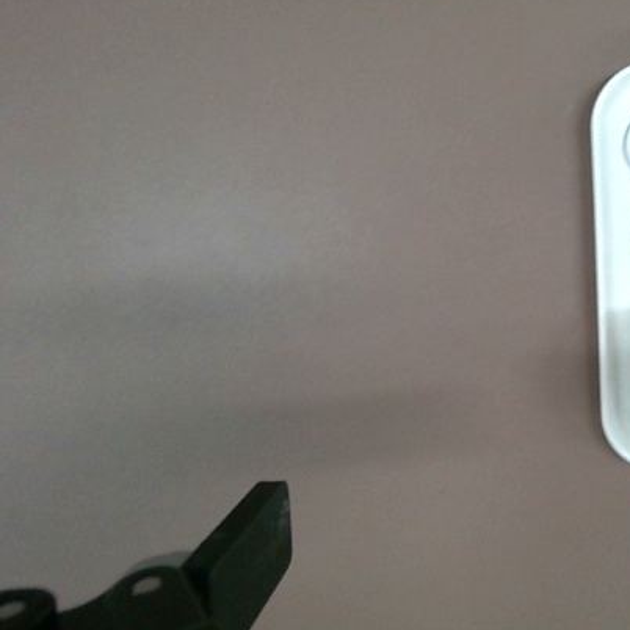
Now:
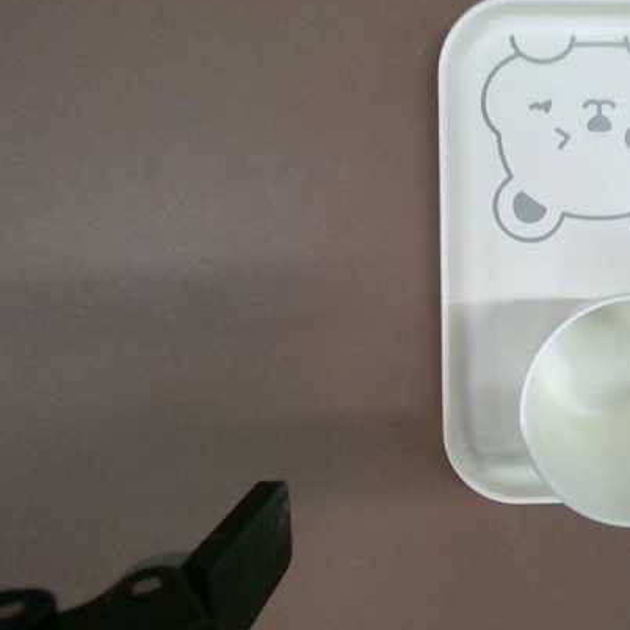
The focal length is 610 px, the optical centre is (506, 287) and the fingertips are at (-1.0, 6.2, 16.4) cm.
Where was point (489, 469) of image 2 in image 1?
out of view
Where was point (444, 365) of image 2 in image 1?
[602, 361]
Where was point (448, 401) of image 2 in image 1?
[606, 390]
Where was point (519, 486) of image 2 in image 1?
out of view
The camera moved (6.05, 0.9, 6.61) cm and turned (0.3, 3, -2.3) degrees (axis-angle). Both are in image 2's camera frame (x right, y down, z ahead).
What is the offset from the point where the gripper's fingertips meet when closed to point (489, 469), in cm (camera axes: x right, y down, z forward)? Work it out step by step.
Match in image 1: out of view, so can't triangulate
Depth: about 27.7 cm
Right of the camera = (x - centre x) * depth / focal length = (489 - 506) * 27.7 / 610 = -0.8 cm
Down from the camera = (y - centre y) * depth / focal length = (469 - 287) * 27.7 / 610 = 8.3 cm
From the fingertips = (right, down, depth) - fingertips = (-0.8, 8.3, 27.7) - (-1.0, 6.2, 16.4) = (0.2, 2.1, 11.3) cm
Between the fingers? no
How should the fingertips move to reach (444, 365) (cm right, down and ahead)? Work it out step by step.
Match in image 1: (602, 361)
Lens distortion: small
With the camera's turn undone = (602, 361) rotated by (-0.3, -3, 2.3) degrees = (566, 367)
Disparity in x = 566 - 444 = 122 px
Pixels from centre = 566 - 506 = 60 px
Depth = (focal length * move right - pixels from centre * move ahead) / disparity = (610 * 6.05 - 60 * 6.61) / 122 = (3690.5 - 396.6) / 122 = 3293.9 / 122 = 27.0 cm
Right of the camera = (x - centre x) * depth / focal length = (444 - 506) * 27.0 / 610 = -2.7 cm
Down from the camera = (y - centre y) * depth / focal length = (365 - 287) * 27.0 / 610 = 3.5 cm
From the fingertips = (right, down, depth) - fingertips = (-2.7, 3.5, 27.0) - (-1.0, 6.2, 16.4) = (-1.7, -2.7, 10.6) cm
Between the fingers? no
